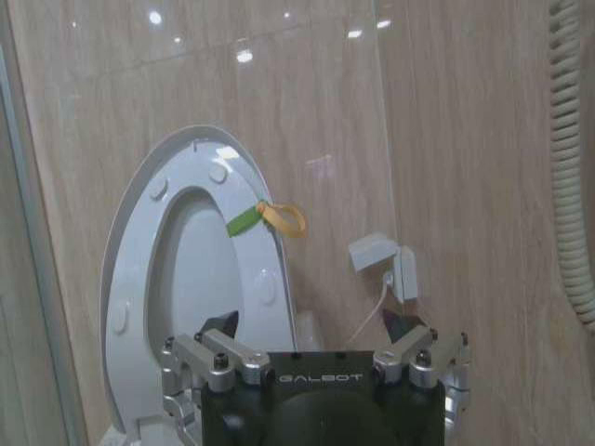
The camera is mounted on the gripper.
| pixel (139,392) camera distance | 0.544 m |
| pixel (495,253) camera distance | 0.395 m |
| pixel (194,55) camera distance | 0.867 m |
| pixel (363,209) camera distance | 0.842 m |
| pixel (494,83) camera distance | 0.360 m |
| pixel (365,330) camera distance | 0.834 m |
